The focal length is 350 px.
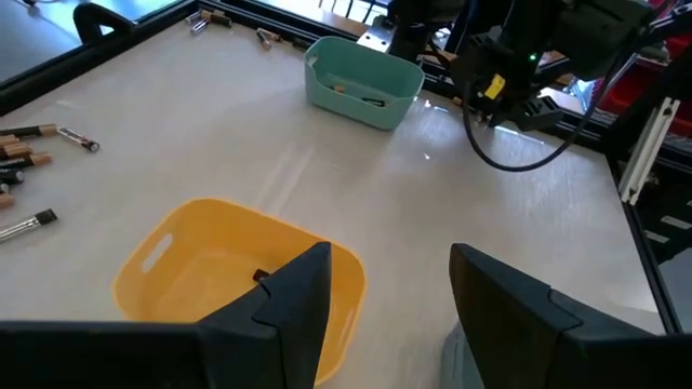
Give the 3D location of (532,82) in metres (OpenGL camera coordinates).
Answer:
(0.229, 0.144, -0.434)

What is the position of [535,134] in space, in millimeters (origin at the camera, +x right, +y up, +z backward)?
(301, 103, -560)

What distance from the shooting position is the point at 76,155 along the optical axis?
346 millimetres

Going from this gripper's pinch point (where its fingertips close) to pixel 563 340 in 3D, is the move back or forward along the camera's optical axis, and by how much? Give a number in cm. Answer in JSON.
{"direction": "back", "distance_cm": 5.4}

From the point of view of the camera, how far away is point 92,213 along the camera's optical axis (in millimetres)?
309

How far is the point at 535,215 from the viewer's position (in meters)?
0.432

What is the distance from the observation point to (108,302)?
0.264 m

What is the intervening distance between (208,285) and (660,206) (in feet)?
2.309

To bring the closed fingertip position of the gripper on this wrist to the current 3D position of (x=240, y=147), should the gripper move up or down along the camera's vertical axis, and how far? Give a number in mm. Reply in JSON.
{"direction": "up", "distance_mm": 77}

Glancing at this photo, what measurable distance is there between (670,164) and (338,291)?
0.582 metres

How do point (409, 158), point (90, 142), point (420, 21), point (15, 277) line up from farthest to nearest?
point (420, 21) → point (409, 158) → point (90, 142) → point (15, 277)

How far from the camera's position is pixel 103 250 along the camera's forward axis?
0.290 meters

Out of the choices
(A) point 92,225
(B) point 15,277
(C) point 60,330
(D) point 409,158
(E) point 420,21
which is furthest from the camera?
(E) point 420,21

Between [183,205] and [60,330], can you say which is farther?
[183,205]

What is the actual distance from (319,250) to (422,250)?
10.94 inches

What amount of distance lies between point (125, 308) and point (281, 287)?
0.195m

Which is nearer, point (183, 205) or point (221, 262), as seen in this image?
point (183, 205)

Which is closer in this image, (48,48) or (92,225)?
(92,225)

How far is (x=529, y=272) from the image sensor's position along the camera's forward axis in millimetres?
369

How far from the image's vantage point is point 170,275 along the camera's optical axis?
274mm

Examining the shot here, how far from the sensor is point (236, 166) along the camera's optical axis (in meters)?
0.381

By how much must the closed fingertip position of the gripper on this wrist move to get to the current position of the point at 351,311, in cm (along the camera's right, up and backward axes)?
(-0.8, -6.4, -14.8)

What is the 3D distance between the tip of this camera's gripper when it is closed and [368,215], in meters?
0.267

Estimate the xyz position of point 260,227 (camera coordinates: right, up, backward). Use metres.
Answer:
(-0.072, -0.024, -0.283)

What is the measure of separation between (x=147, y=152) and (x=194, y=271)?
15.9 centimetres

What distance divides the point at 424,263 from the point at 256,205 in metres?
0.177

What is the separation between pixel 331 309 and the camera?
29.0cm
